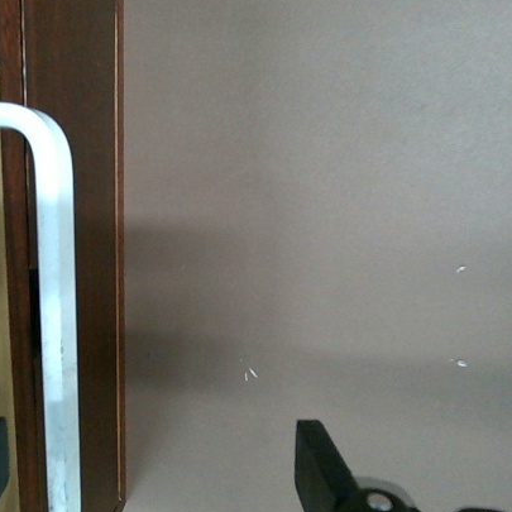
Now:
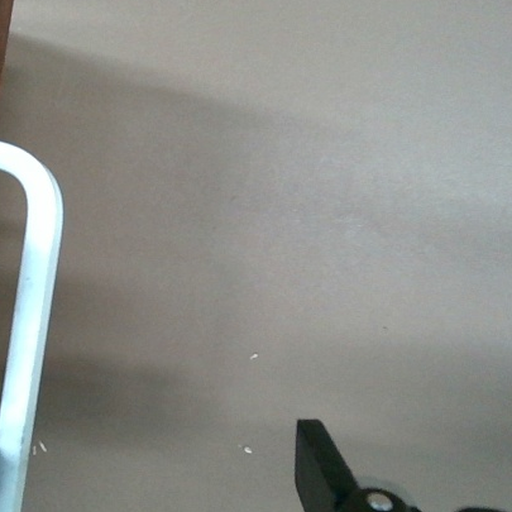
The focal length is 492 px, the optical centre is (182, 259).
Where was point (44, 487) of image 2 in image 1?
[260, 407]
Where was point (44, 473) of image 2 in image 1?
[258, 395]
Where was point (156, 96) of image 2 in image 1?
[327, 13]
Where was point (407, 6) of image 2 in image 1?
out of view
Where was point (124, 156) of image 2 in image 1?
[300, 83]
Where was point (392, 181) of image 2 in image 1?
out of view
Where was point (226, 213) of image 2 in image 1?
[418, 123]
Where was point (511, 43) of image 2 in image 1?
out of view
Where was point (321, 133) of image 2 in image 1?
out of view
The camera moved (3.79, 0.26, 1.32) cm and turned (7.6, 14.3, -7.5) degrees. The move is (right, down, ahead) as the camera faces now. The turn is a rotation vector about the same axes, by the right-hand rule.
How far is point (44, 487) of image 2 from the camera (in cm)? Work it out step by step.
In image 1: (260, 407)
Lens distortion: small
Without the rotation = (260, 407) rotated by (-7.6, -14.3, 7.5) degrees = (112, 482)
Shift in x = 112 - 44 = 68 px
Pixels from centre = 112 - 182 = -70 px
Depth = (focal length * move right - pixels from centre * move ahead) / shift = (492 * 3.79 - (-70) * 1.32) / 68 = (1864.68 - (-92.4)) / 68 = 1957.08 / 68 = 28.8 cm
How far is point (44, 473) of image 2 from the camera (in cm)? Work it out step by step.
In image 1: (258, 395)
Lens distortion: small
Without the rotation = (258, 395) rotated by (-7.6, -14.3, 7.5) degrees = (112, 469)
Shift in x = 112 - 44 = 68 px
Pixels from centre = 112 - 182 = -70 px
Depth = (focal length * move right - pixels from centre * move ahead) / shift = (492 * 3.79 - (-70) * 1.32) / 68 = (1864.68 - (-92.4)) / 68 = 1957.08 / 68 = 28.8 cm
